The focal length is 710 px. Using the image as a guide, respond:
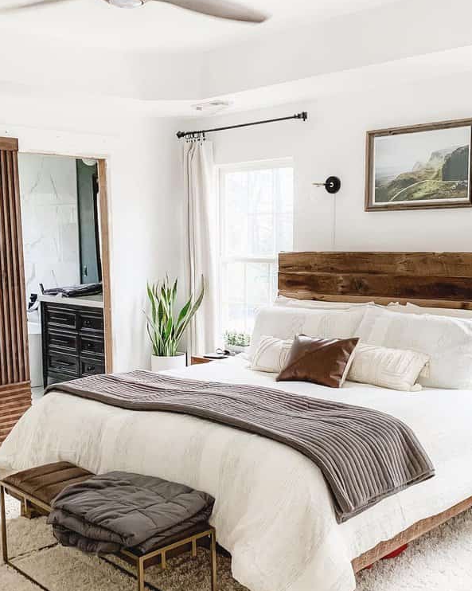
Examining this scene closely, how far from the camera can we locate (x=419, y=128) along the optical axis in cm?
439

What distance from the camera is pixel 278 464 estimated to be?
2512 mm

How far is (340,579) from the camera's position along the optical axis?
234 centimetres

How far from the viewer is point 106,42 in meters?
4.45

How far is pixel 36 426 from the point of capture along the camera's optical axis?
3.49 meters

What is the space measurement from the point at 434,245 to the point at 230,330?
1.99m

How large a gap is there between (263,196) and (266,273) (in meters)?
0.60

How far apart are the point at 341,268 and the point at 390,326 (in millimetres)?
860

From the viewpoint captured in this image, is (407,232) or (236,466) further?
(407,232)

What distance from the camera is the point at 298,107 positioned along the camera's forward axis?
5.10 metres

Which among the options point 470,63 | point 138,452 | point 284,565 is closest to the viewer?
point 284,565

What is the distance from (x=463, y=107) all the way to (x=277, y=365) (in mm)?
1889

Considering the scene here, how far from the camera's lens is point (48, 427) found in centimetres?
343

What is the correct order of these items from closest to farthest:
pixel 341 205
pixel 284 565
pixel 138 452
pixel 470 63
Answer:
1. pixel 284 565
2. pixel 138 452
3. pixel 470 63
4. pixel 341 205

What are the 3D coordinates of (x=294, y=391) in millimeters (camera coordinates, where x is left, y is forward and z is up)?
(-298, 3559, -485)

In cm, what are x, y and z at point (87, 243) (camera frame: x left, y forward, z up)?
(148, 704, 52)

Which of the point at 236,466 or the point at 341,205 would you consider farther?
the point at 341,205

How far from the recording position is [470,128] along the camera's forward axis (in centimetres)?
417

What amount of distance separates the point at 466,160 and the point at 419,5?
94cm

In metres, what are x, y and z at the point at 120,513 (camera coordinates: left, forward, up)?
(0.40, 2.42, -0.75)

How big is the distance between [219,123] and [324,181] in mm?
1167

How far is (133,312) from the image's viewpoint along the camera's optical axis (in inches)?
221

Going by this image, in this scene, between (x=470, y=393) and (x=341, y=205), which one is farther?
(x=341, y=205)
